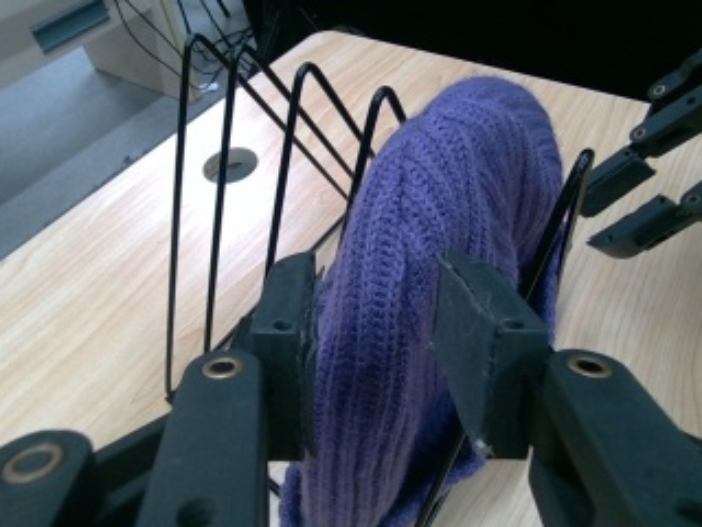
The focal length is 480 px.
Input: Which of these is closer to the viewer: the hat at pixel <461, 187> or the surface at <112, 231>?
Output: The hat at pixel <461, 187>
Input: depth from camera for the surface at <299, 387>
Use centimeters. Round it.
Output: 7 centimeters
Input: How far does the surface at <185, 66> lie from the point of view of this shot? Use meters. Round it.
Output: 0.19 meters
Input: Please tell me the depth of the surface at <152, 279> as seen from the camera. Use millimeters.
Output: 340 millimeters
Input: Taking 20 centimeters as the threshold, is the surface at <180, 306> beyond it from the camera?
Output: Yes
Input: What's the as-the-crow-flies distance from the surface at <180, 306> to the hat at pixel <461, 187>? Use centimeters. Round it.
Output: 25 centimeters
